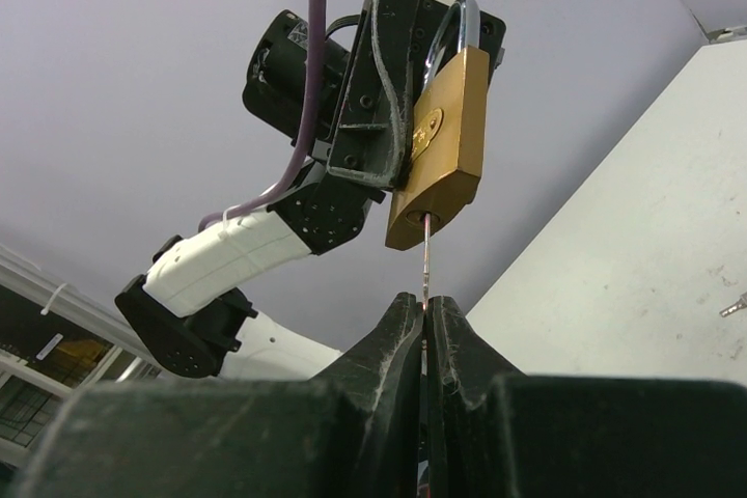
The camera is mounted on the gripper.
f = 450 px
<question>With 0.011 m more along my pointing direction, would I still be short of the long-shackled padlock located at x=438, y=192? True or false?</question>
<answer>true</answer>
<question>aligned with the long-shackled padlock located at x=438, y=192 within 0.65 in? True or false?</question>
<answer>false</answer>
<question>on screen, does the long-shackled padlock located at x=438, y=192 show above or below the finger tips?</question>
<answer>above</answer>
